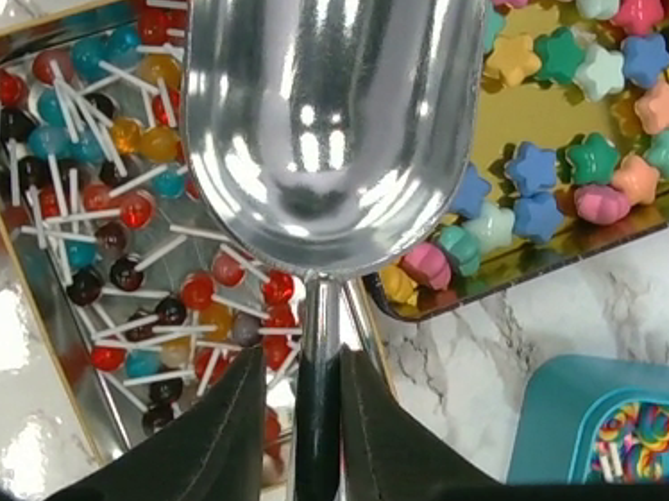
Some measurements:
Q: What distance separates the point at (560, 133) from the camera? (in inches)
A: Approx. 12.8 inches
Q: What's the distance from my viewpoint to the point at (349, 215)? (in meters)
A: Approx. 0.142 meters
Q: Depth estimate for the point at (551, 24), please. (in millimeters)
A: Approx. 314 millimeters
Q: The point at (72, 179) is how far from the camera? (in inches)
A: Approx. 10.7 inches
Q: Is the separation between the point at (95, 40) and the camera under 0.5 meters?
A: Yes
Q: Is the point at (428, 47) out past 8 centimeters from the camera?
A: Yes
